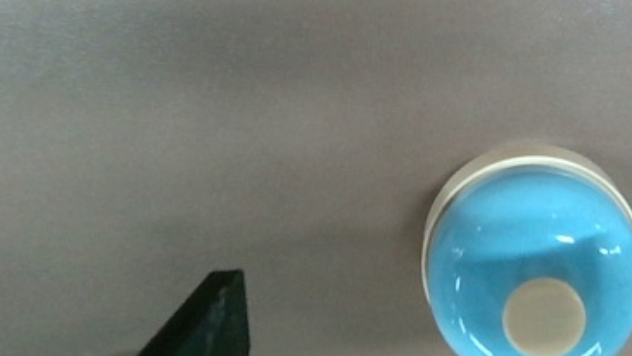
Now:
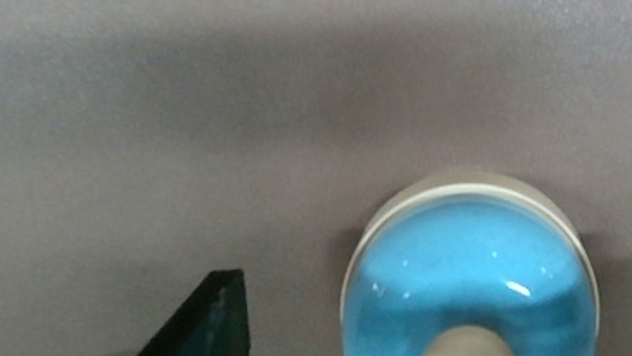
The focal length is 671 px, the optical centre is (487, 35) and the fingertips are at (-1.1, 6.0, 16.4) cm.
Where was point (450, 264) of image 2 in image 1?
[521, 226]
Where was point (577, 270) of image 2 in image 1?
[627, 226]
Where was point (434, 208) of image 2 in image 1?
[501, 178]
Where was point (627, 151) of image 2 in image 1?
out of view
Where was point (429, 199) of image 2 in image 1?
[495, 171]
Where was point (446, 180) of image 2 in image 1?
[507, 153]
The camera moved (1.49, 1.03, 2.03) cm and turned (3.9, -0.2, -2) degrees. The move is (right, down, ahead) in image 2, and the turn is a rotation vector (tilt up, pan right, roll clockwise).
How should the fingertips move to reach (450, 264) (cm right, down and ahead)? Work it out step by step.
Match in image 1: (521, 226)
Lens distortion: small
Corrected for the turn = (521, 226) rotated by (-3.9, 0.2, 2) degrees = (516, 278)
Disparity in x = 516 − 450 = 66 px
Pixels from centre = 516 − 487 = 29 px
Depth = (focal length × move right − pixels from centre × move ahead) / disparity = (671 × 1.49 − 29 × 2.03) / 66 = (999.79 − 58.87) / 66 = 940.92 / 66 = 14.3 cm
Right of the camera = (x − centre x) × depth / focal length = (450 − 487) × 14.3 / 671 = -0.8 cm
Down from the camera = (y − centre y) × depth / focal length = (264 − 35) × 14.3 / 671 = 4.9 cm
From the fingertips = (right, down, depth) − fingertips = (-0.8, 4.9, 14.3) − (-1.1, 6.0, 16.4) = (0.3, -1.1, -2.1) cm
Would the fingertips close on that exact spot? maybe
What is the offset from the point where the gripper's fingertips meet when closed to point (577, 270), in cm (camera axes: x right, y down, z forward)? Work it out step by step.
Match in image 1: (627, 226)
Lens distortion: small
Corrected for the turn = (627, 226) rotated by (-3.9, 0.2, 2) degrees = (625, 282)
Disparity in x = 625 − 577 = 48 px
Pixels from centre = 625 − 487 = 138 px
Depth = (focal length × move right − pixels from centre × move ahead) / disparity = (671 × 1.49 − 138 × 2.03) / 48 = (999.79 − 280.14) / 48 = 719.65 / 48 = 15.0 cm
Right of the camera = (x − centre x) × depth / focal length = (577 − 487) × 15.0 / 671 = 2.0 cm
Down from the camera = (y − centre y) × depth / focal length = (270 − 35) × 15.0 / 671 = 5.3 cm
From the fingertips = (right, down, depth) − fingertips = (2.0, 5.3, 15.0) − (-1.1, 6.0, 16.4) = (3.1, -0.7, -1.4) cm
Would the fingertips close on that exact spot? maybe
